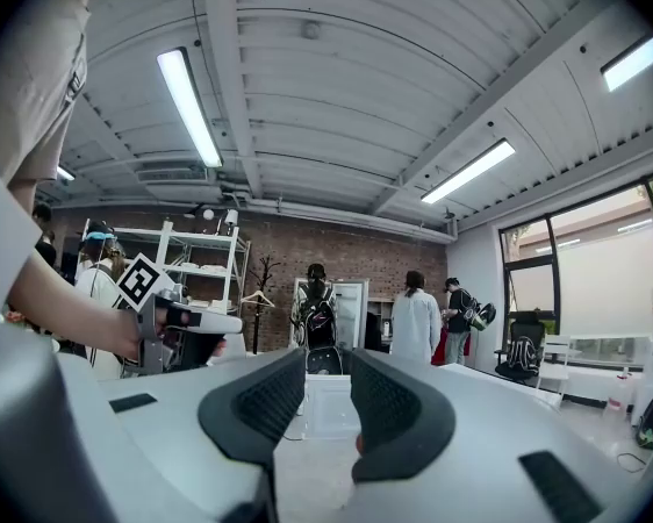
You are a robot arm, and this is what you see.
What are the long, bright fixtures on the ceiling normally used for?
Lighting the room
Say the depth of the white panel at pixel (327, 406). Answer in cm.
48
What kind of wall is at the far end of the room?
A brick wall
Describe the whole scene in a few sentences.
A wide-angle view from between two dark gripper fingers shows an indoor workspace with several people standing around, some with backpacks. On the left, an arm reaches in with a handheld device bearing a black-and-white square marker, in front of white shelving. Large windows and chairs are on the right, and long lights hang under a pale ribbed ceiling.
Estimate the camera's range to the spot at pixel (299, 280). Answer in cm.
224
